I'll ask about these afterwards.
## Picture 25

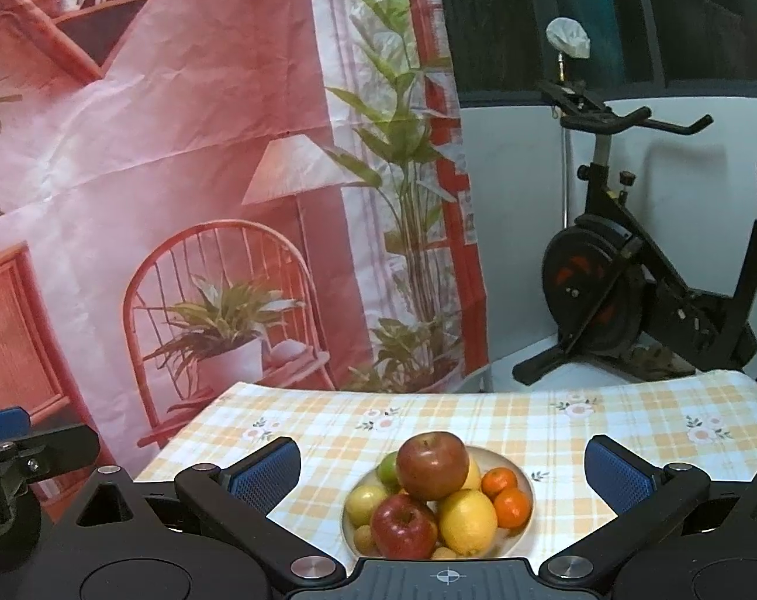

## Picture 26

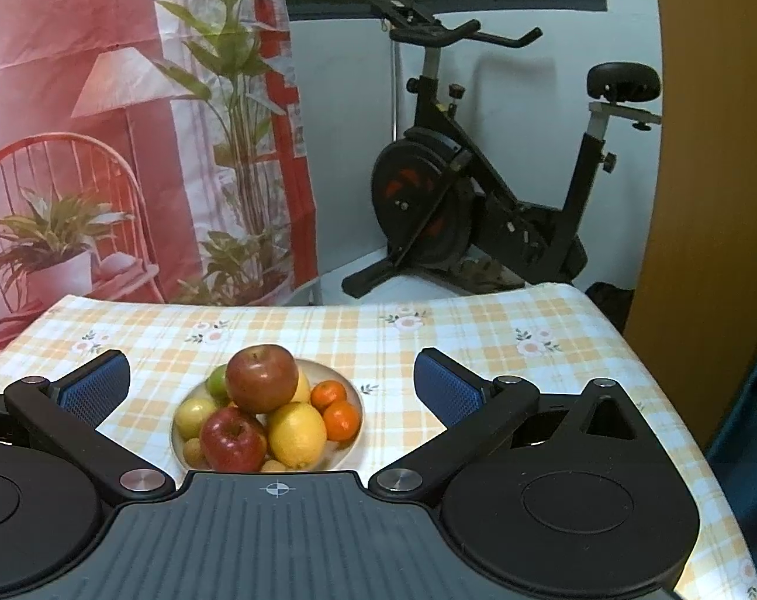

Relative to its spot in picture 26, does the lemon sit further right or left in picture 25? right
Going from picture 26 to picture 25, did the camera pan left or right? left
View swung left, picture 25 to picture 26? no
